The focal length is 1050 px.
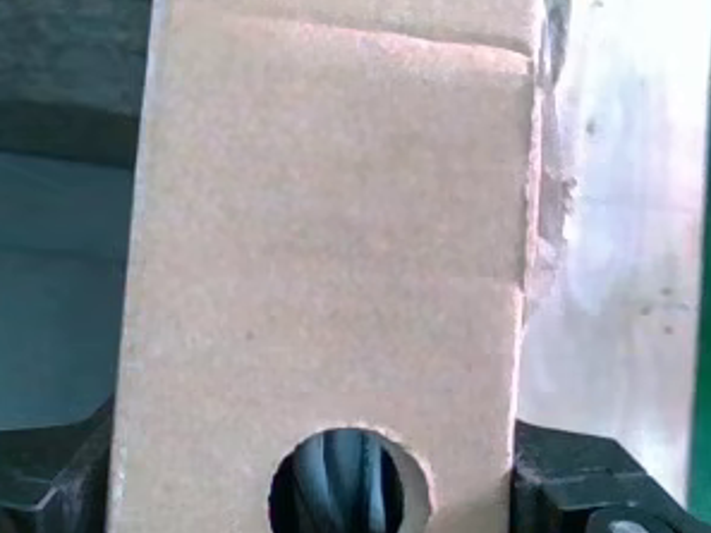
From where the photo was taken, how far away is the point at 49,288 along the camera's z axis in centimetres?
45.1

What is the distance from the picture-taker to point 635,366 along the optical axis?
1228 mm

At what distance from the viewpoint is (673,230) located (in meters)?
1.247

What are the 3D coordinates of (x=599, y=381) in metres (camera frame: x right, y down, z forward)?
(0.275, 0.133, 1.216)

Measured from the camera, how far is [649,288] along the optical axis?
123.8cm

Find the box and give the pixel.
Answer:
[326, 211]

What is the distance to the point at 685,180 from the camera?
1.253m

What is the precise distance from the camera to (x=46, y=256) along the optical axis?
0.449 meters

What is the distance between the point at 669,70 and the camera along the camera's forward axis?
4.113 ft

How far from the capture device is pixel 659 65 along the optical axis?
1252mm

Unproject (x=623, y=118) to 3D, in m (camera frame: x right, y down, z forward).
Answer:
(0.299, -0.165, 1.238)
